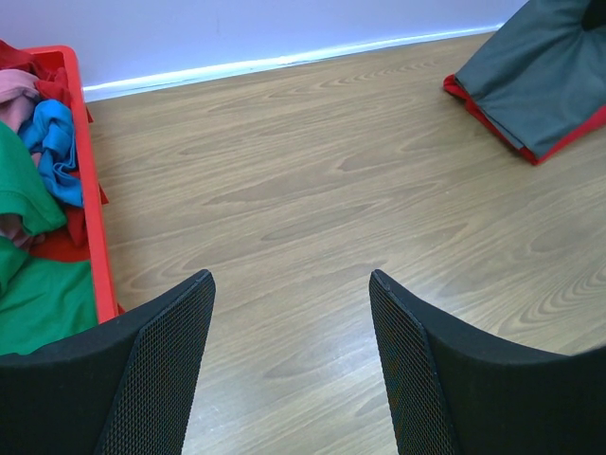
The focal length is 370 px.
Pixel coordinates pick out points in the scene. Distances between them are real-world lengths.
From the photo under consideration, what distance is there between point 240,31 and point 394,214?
38.0cm

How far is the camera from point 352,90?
0.616m

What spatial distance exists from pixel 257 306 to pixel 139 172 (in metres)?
0.239

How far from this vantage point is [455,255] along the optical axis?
0.465 metres

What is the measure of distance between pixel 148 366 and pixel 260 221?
1.229ft

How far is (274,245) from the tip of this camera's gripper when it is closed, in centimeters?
29.7

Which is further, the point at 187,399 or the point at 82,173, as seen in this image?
the point at 82,173

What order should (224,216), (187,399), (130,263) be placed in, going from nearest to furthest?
(187,399) < (130,263) < (224,216)

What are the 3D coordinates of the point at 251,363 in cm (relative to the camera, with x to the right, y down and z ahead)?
(-5.4, 13.1, 37.0)

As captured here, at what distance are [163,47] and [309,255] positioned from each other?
39.2 centimetres

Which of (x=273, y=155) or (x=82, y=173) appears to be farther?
(x=273, y=155)

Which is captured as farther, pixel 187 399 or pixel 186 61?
pixel 186 61

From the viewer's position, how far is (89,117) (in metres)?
0.508

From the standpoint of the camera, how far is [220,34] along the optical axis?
0.573 metres

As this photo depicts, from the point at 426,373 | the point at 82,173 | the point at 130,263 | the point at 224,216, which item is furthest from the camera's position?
the point at 224,216

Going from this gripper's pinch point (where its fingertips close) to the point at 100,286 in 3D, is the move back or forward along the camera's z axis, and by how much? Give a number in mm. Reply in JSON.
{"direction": "forward", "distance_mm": 165}

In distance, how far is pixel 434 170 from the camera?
54.0 cm

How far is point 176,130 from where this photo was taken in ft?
1.726

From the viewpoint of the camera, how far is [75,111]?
41.9 cm

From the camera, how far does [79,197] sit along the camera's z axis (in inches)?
15.20

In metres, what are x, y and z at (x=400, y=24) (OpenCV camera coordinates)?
(0.179, -0.394, 0.697)

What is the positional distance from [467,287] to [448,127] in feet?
0.925

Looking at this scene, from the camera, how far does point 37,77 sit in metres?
0.415

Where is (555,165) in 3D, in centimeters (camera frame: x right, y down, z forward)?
(39.2, -10.4, 57.5)

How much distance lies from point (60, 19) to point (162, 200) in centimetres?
27.3

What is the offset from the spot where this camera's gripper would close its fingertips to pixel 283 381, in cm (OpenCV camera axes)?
(-1.5, 12.9, 21.6)

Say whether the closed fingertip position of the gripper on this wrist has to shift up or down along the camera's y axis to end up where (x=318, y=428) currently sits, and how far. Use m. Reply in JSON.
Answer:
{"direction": "down", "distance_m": 0.166}
